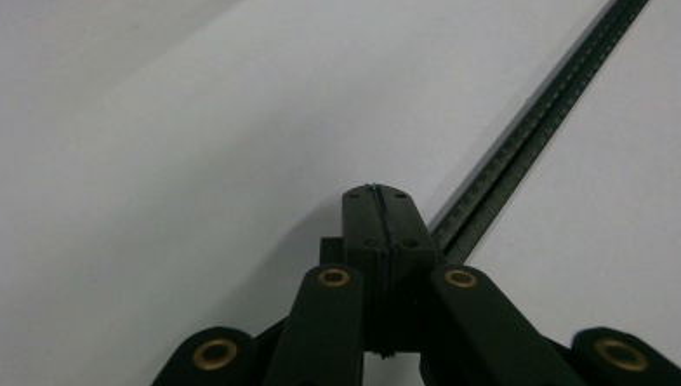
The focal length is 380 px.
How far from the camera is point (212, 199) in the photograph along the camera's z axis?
116 mm

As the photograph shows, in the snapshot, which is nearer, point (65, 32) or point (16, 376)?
point (16, 376)

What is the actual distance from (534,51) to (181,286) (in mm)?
143

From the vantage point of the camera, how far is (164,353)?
0.101 meters

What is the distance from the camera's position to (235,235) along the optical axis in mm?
112

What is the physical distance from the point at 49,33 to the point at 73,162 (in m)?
0.053

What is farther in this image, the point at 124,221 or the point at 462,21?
the point at 462,21

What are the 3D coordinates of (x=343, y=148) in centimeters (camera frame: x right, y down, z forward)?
(0.1, -1.4, 12.2)

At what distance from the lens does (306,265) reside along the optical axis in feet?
0.359

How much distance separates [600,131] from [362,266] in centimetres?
10.6

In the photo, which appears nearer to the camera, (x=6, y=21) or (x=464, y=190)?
(x=464, y=190)

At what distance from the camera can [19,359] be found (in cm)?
9.9

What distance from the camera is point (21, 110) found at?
12.4 centimetres

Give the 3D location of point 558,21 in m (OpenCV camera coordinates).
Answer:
(0.083, -0.065, 0.142)

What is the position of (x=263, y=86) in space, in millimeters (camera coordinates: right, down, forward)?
(-27, -37, 129)

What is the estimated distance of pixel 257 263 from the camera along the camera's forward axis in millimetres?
109

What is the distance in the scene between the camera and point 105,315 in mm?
104

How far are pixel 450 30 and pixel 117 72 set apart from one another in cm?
12.0

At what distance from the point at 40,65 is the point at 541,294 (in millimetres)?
179

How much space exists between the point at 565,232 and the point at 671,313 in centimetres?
3.6

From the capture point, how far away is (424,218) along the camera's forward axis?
0.329 feet
